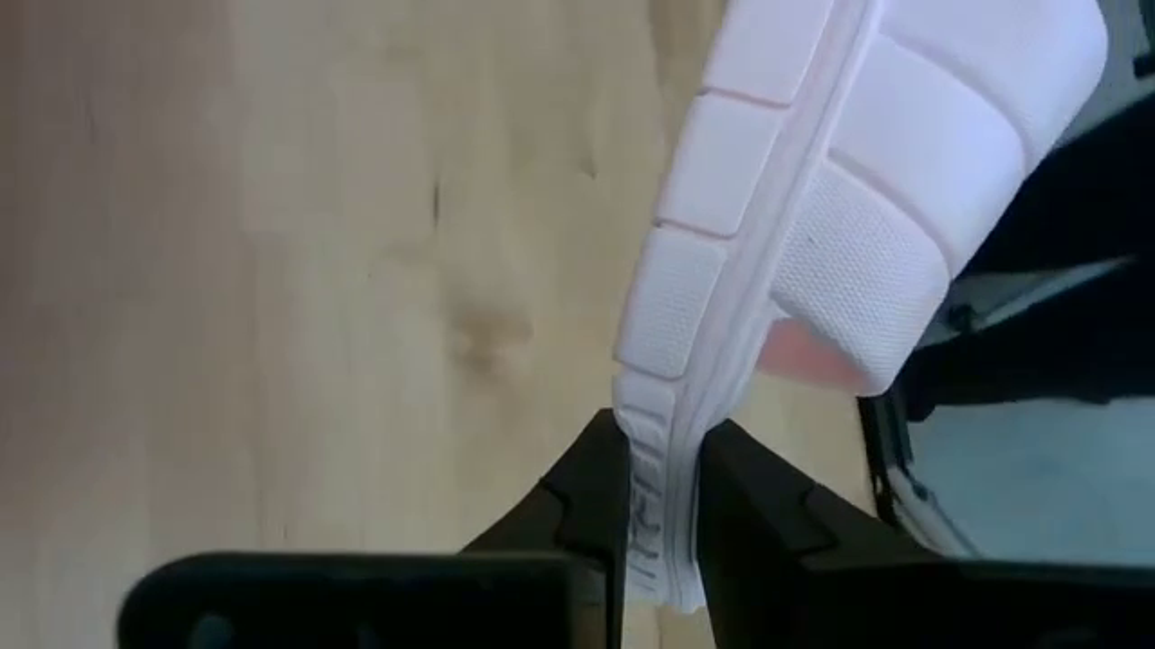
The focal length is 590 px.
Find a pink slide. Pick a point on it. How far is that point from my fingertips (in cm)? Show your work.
Where the fingertips would meet: at (637, 432), depth ≈ 11.0 cm
Pink slide: at (885, 109), depth ≈ 9.2 cm
Forward = object depth − fingertip depth = 9.2 − 11.0 = -1.8 cm
Right of the fingertips ≈ 3.8 cm
Down from the fingertips ≈ -5.4 cm
Total distance = √(forward² + right² + down²) = √((-1.8)² + 3.8² + (-5.4)²) = 6.8 cm
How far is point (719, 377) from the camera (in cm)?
9.0
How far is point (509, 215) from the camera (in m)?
0.324
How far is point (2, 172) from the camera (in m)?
0.272
